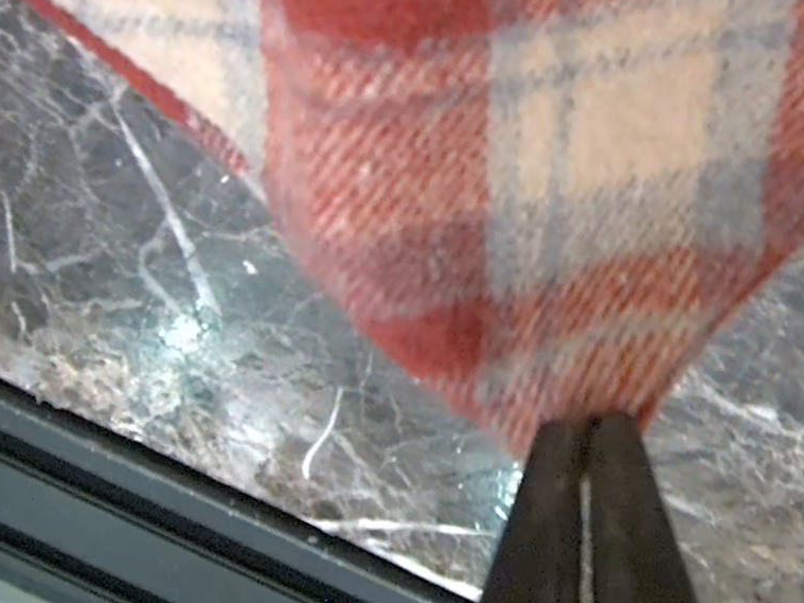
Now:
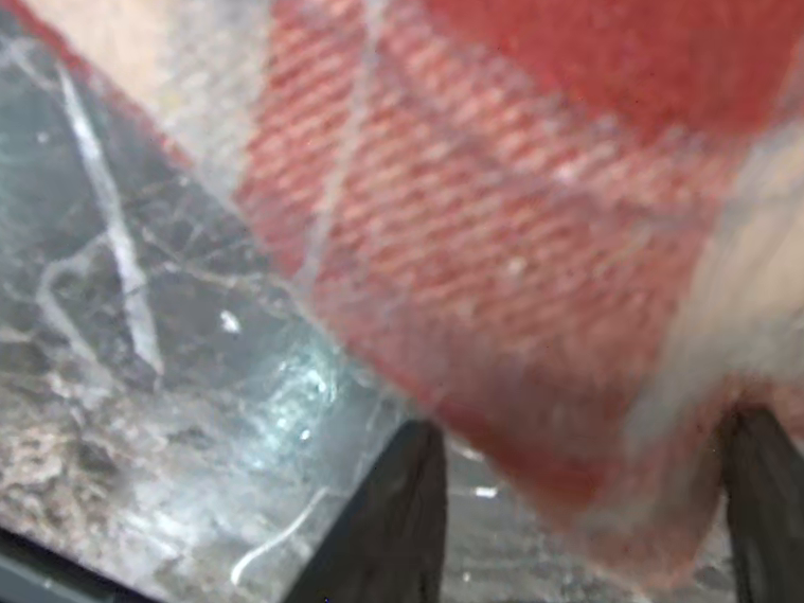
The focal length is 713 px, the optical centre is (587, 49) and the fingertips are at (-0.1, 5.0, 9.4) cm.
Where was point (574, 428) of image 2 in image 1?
[447, 269]
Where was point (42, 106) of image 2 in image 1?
[114, 142]
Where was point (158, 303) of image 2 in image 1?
[205, 262]
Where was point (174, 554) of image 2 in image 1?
[263, 458]
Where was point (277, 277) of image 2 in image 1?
[268, 228]
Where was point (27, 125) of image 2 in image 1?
[108, 157]
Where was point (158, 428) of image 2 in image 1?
[229, 357]
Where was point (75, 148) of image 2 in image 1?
[136, 165]
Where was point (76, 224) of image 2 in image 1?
[148, 216]
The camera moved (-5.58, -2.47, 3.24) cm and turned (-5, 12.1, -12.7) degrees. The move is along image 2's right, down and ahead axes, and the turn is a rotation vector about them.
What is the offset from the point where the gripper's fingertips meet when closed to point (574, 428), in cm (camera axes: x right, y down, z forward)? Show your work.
Match in image 1: (447, 269)
Lens distortion: small
With the camera's turn undone = (447, 269) rotated by (5, -12.1, 12.7) degrees = (246, 161)
Disparity in x = 246 − 574 = -328 px
Pixels from centre = 246 − 587 = -341 px
Depth = (focal length × move right − pixels from centre × move ahead) / disparity = (713 × (-5.58) − (-341) × 3.24) / (-328) = (-3978.54 − (-1104.84)) / (-328) = -2873.7 / (-328) = 8.8 cm
Right of the camera ≈ -0.2 cm
Down from the camera ≈ 4.4 cm
Offset = (right, down, depth) − fingertips = (-0.2, 4.4, 8.8) − (-0.1, 5.0, 9.4) = (-0.1, -0.6, -0.6) cm
Between the fingers? yes
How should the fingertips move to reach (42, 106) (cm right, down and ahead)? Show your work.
Match in image 1: (114, 142)
Lens distortion: small
With the camera's turn undone = (114, 142) rotated by (5, -12.1, 12.7) degrees = (-145, -54)
Disparity in x = -145 − 42 = -187 px
Pixels from centre = -145 − 587 = -732 px
Depth = (focal length × move right − pixels from centre × move ahead) / disparity = (713 × (-5.58) − (-732) × 3.24) / (-187) = (-3978.54 − (-2371.68)) / (-187) = -1606.86 / (-187) = 8.6 cm
Right of the camera = (x − centre x) × depth / focal length = (42 − 587) × 8.6 / 713 = -6.6 cm
Down from the camera = (y − centre y) × depth / focal length = (106 − 49) × 8.6 / 713 = 0.7 cm
Offset = (right, down, depth) − fingertips = (-6.6, 0.7, 8.6) − (-0.1, 5.0, 9.4) = (-6.5, -4.3, -0.8) cm
Between the fingers? no
